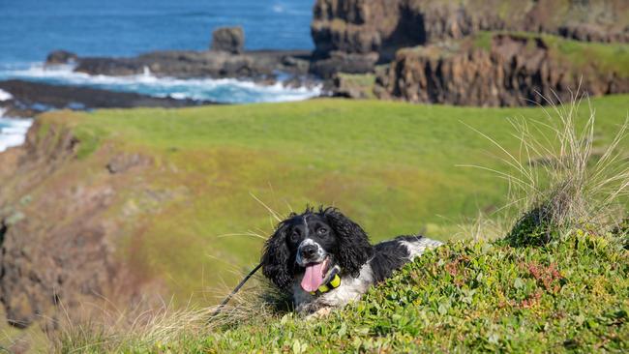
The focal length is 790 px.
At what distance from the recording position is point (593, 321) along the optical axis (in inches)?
245

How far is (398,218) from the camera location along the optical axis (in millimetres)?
30719

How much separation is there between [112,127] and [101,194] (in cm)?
1230

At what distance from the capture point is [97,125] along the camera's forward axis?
153 ft

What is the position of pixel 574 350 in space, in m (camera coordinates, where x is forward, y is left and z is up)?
(5.88, -1.93, -1.29)

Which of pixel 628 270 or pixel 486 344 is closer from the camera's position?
pixel 486 344

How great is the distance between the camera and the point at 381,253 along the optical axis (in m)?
9.32

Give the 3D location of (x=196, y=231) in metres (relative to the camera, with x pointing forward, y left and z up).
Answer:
(30.41, 4.51, -2.10)

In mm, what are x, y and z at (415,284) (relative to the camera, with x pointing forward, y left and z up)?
(8188, -1046, -1116)

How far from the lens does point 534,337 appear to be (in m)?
6.14

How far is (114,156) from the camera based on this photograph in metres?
39.2

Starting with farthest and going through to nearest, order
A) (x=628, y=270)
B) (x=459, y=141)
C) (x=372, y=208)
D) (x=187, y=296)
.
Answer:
(x=459, y=141)
(x=372, y=208)
(x=187, y=296)
(x=628, y=270)

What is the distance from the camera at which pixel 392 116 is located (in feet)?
173

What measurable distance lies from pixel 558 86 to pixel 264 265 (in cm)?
7282

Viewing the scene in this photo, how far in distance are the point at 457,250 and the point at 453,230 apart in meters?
8.25

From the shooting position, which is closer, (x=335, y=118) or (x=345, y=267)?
(x=345, y=267)

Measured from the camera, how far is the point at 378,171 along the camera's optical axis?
36.6 meters

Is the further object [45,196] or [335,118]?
[335,118]

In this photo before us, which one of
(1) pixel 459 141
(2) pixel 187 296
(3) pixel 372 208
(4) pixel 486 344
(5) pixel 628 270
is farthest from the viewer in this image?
(1) pixel 459 141

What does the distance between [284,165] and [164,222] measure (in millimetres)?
7389

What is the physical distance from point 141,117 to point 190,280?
95.5ft

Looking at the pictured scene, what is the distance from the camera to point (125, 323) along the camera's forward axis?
12531 millimetres

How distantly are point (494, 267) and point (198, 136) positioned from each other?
38803 millimetres
